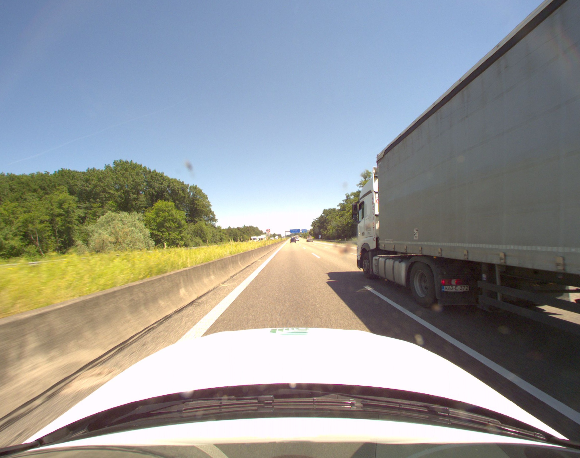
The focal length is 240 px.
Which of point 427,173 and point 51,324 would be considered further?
point 427,173

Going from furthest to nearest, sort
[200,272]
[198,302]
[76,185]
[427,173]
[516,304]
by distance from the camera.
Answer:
[76,185] > [200,272] > [198,302] > [427,173] > [516,304]

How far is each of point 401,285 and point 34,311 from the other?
6863 millimetres

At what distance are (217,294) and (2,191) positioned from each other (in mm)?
94599

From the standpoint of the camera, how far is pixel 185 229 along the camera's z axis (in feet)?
203

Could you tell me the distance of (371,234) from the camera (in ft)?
27.8

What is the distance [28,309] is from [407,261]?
22.4 feet

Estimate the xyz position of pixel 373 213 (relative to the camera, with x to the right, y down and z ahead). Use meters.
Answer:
(2.81, -0.49, 8.21)

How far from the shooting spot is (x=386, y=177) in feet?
24.3

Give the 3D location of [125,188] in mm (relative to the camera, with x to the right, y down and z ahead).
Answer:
(-46378, -11265, 67869)

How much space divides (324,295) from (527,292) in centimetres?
397

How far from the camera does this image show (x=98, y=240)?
131 ft

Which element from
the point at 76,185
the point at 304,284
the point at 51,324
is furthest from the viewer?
the point at 76,185

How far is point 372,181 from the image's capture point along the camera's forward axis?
8301 millimetres

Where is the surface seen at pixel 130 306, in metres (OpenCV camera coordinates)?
(-2.57, 1.24, 3.81)

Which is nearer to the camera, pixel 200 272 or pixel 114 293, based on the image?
pixel 114 293

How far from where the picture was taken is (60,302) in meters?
3.07

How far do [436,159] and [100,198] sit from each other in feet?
262

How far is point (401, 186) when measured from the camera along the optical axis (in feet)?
19.9

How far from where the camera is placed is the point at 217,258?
380 inches

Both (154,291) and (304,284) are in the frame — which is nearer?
(154,291)

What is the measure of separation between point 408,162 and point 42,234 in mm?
64219

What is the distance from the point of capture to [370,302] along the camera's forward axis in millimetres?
5728
